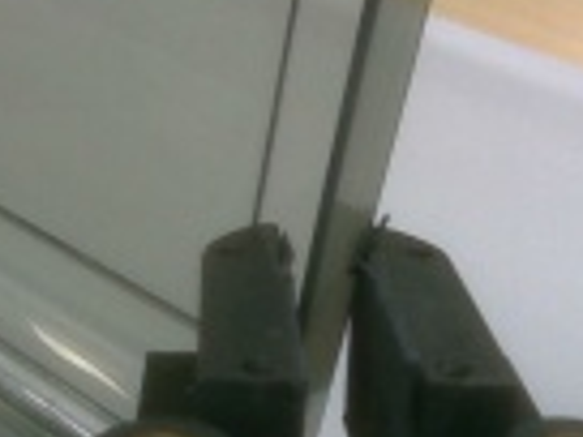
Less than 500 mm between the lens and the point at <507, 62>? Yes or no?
yes
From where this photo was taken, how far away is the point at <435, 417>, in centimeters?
7.5 cm, roughly.
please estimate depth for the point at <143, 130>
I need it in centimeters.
Around 11.6 cm.
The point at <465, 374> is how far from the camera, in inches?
It's roughly 3.0 in from the lens.
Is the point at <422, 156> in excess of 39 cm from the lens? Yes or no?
no
